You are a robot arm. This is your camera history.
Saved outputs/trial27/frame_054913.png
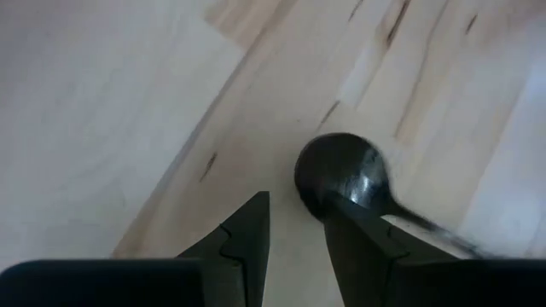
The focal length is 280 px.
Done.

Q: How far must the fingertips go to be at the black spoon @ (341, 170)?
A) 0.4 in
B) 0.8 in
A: B
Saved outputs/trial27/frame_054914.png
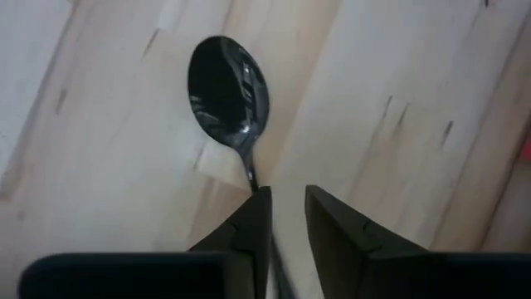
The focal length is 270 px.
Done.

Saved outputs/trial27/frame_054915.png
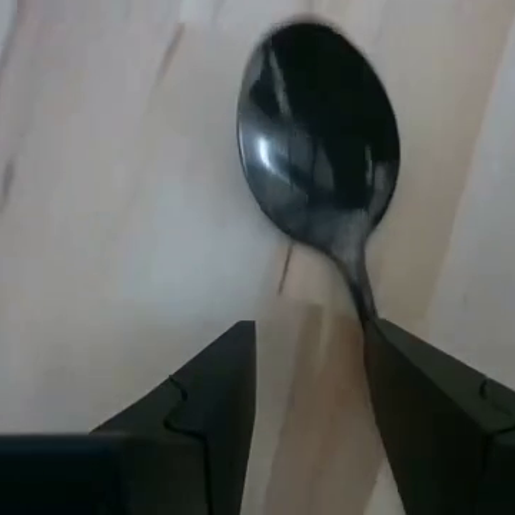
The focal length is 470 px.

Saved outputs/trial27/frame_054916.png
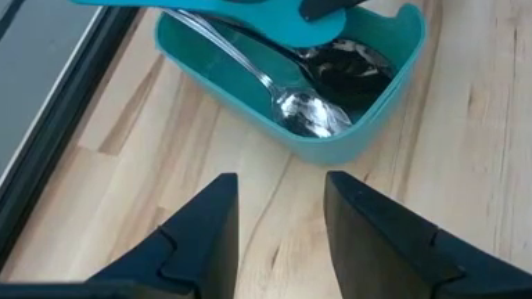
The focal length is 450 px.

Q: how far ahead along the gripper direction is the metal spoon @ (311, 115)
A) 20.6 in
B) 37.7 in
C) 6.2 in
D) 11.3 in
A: C
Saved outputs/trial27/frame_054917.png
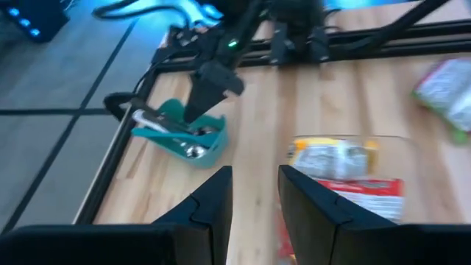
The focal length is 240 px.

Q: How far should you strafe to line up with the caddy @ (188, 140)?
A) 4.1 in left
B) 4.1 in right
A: A
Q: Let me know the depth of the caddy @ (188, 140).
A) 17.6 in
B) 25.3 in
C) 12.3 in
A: A
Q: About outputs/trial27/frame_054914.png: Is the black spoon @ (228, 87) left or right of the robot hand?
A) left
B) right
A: A
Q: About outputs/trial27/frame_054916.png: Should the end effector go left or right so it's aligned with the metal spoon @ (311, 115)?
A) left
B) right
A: B
